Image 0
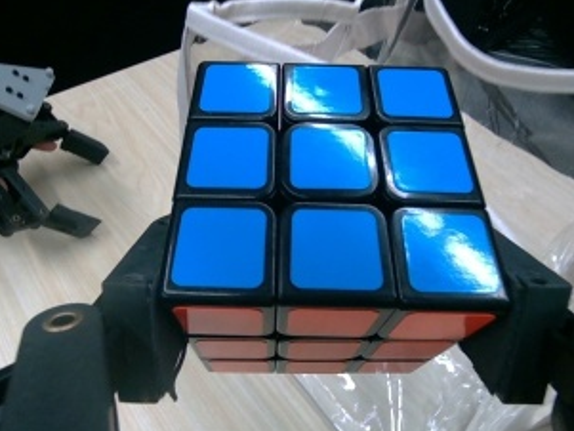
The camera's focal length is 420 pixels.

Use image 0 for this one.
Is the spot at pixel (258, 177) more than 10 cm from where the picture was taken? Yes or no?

no

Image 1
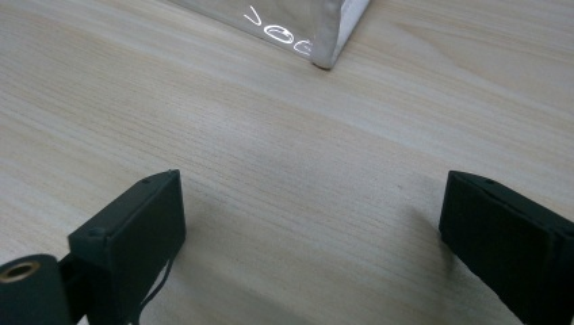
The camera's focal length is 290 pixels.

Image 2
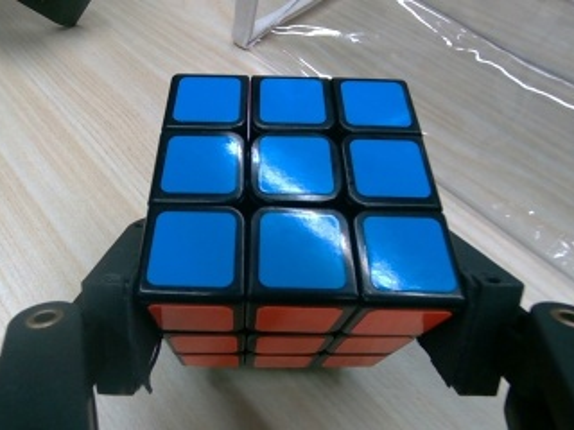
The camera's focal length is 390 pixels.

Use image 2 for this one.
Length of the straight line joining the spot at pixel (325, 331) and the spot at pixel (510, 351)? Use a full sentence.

The distance from the spot at pixel (325, 331) to the spot at pixel (510, 351) is 3.1 cm.

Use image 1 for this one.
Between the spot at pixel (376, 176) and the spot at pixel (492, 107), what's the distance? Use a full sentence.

In the real scene, the spot at pixel (376, 176) and the spot at pixel (492, 107) are separated by 6.3 cm, point to point.

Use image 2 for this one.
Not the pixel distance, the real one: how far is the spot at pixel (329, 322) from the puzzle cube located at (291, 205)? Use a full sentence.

distance from the spot at pixel (329, 322) to the puzzle cube located at (291, 205) is roughly 2.2 cm

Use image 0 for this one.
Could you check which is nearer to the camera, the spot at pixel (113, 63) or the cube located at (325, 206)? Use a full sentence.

Between the spot at pixel (113, 63) and the cube located at (325, 206), the one that comes first in depth is the cube located at (325, 206).

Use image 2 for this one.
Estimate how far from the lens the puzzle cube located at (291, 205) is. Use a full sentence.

The picture puts the puzzle cube located at (291, 205) at a depth of 7.2 cm.

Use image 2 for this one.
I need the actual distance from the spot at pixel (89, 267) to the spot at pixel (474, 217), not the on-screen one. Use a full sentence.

The real-world distance between the spot at pixel (89, 267) and the spot at pixel (474, 217) is approximately 15.0 cm.

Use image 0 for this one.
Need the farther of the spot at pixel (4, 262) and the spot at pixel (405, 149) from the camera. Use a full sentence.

Of the spot at pixel (4, 262) and the spot at pixel (405, 149), the one with the larger depth is the spot at pixel (4, 262).

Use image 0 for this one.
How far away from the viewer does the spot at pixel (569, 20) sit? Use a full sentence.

The spot at pixel (569, 20) has a depth from the camera of 168.6 cm.

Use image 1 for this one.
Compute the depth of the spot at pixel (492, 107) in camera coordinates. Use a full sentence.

Seen from the camera, the spot at pixel (492, 107) lies at a depth of 12.5 cm.

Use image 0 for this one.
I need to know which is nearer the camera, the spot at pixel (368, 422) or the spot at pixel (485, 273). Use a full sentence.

Of the spot at pixel (368, 422) and the spot at pixel (485, 273), the one in front from the camera's view is the spot at pixel (485, 273).

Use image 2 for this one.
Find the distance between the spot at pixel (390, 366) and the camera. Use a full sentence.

The z-distance from the camera to the spot at pixel (390, 366) is 12.8 cm.

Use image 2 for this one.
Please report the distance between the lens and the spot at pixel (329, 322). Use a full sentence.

Seen from the camera, the spot at pixel (329, 322) lies at a depth of 7.1 cm.

